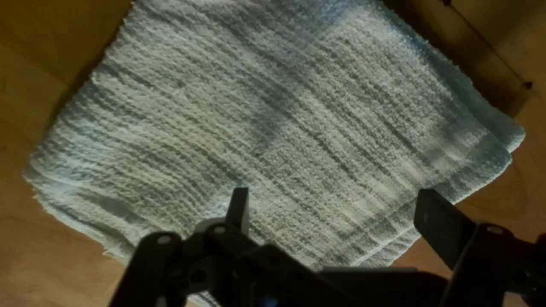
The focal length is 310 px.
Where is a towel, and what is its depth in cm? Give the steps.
Location: (291, 98)
Endpoints: (47, 134), (524, 134)
Apparent size = 524 - 47 = 477 px
Real size: about 25.0 cm
Depth = focal length * real size / apparent size = 310 * 25.0 / 477 = 16.2 cm
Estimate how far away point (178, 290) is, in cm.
10.7
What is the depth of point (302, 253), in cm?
19.7
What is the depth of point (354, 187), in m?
0.177
